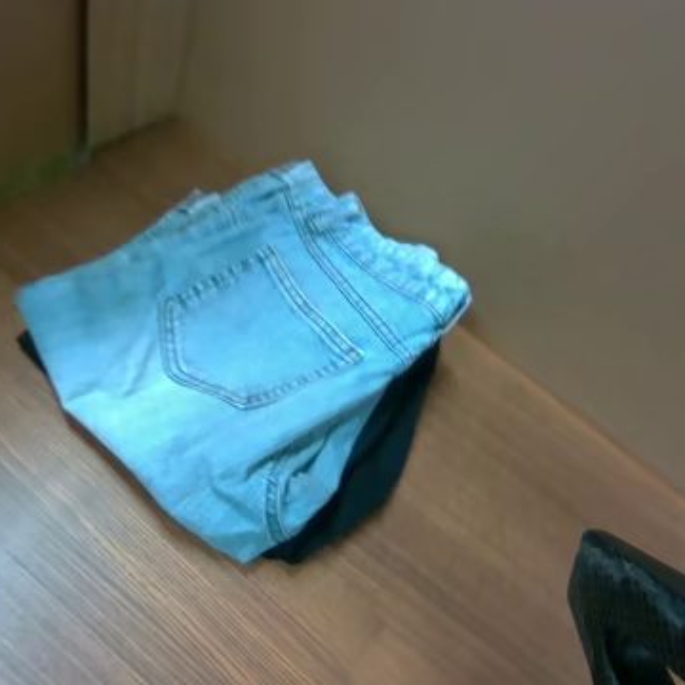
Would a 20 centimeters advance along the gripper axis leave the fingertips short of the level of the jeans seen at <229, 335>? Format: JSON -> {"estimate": true}
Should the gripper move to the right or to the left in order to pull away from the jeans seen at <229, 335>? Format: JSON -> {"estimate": "right"}
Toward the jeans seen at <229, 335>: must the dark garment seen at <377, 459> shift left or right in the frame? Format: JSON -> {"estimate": "left"}
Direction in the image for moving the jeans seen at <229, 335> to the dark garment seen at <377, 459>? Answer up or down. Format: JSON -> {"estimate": "down"}
